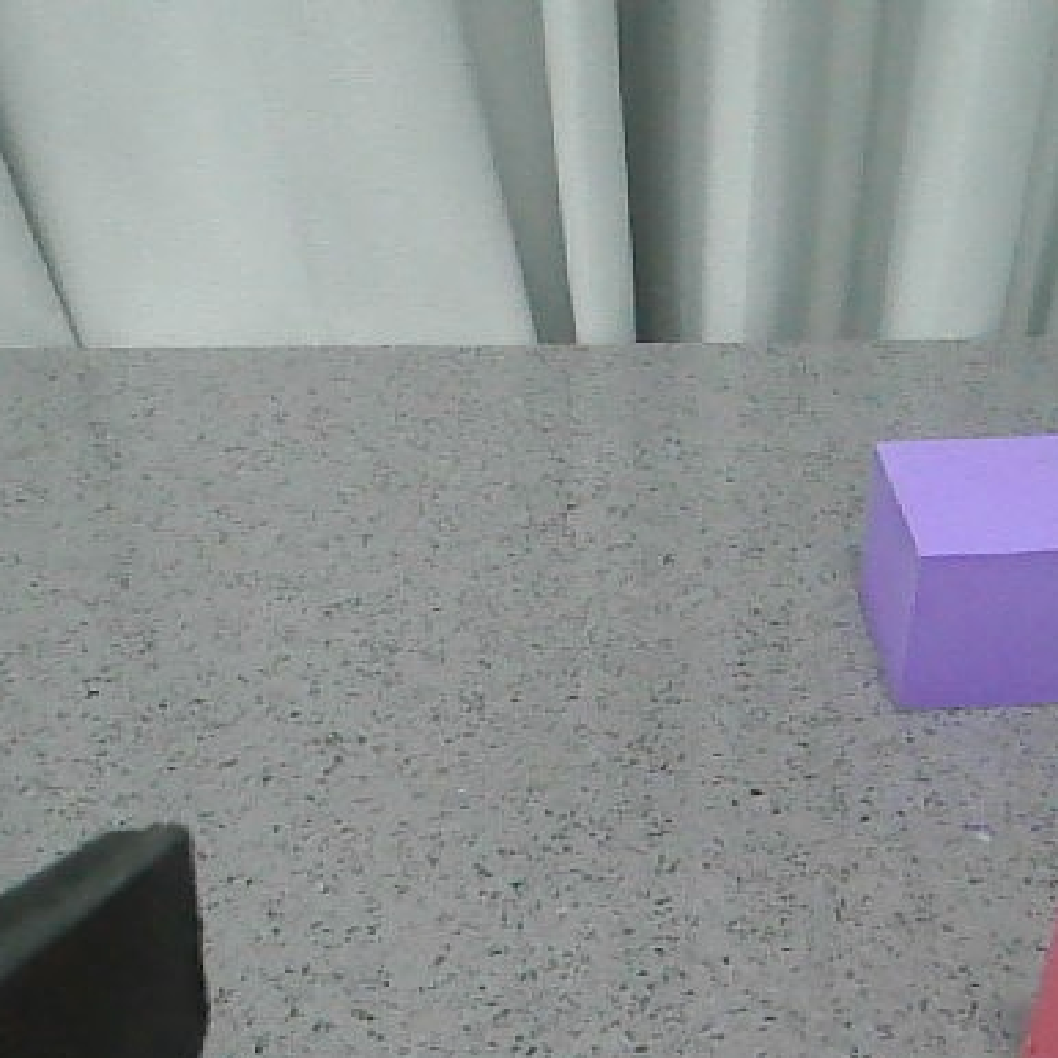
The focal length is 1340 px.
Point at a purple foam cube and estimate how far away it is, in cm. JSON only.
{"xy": [993, 546], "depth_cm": 37.7}
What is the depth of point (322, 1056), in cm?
31.6
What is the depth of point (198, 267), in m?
0.571
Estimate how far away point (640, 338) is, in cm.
62.4
